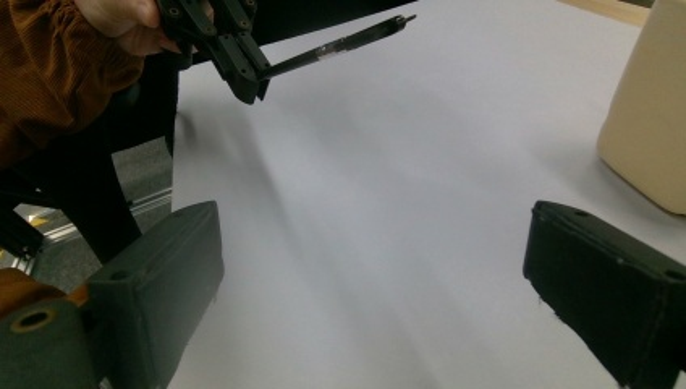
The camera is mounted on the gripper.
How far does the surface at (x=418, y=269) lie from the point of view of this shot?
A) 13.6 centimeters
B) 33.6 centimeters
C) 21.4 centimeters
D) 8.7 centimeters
C)
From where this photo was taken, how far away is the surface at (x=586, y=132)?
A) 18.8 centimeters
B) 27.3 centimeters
B)
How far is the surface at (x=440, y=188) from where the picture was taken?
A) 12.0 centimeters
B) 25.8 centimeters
B)
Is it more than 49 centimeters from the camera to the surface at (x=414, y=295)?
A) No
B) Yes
A)
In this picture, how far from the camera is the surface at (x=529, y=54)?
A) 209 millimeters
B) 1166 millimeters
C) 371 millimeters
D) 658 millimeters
C)
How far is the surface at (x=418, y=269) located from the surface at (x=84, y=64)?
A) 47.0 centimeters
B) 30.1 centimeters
B)
